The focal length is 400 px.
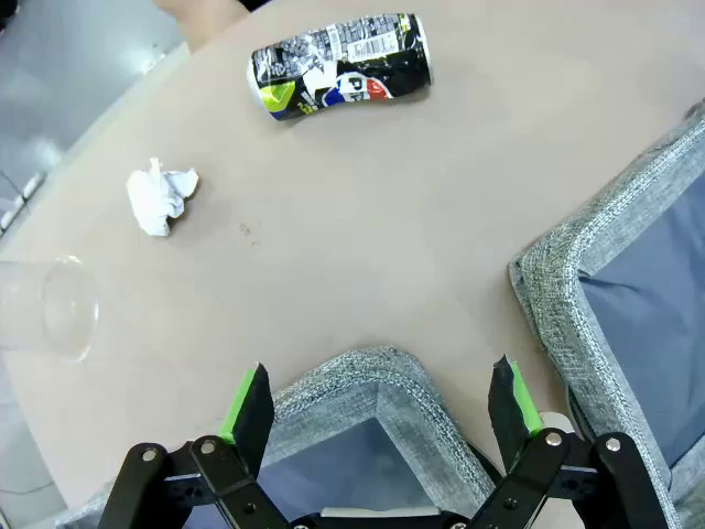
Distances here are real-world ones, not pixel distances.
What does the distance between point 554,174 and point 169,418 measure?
315mm

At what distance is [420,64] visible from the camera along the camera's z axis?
217mm

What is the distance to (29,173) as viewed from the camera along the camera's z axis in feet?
4.831

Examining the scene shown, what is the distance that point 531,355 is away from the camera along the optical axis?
223mm

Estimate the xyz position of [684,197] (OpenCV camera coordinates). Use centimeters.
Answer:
(22.9, -5.1, 20.8)

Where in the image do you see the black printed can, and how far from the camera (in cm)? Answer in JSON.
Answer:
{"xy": [342, 69], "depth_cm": 22.6}

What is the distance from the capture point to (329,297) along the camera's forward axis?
247 millimetres

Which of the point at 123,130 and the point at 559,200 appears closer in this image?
the point at 559,200

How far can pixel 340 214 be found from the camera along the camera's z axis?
0.825 ft

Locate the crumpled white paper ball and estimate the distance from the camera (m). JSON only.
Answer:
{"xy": [160, 194], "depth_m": 0.247}

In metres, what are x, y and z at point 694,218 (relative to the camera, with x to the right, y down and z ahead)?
(0.237, -0.036, 0.206)

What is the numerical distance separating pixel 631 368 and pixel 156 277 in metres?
0.330

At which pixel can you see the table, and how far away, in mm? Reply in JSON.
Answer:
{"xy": [364, 220], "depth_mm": 249}

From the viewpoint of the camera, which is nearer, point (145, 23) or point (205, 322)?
point (205, 322)

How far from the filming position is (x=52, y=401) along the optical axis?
275 millimetres

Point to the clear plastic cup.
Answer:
[50,308]

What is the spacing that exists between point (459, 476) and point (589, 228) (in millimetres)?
116

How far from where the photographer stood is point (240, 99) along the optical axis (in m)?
0.274

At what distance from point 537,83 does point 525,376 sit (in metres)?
0.199

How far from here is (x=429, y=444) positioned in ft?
0.706
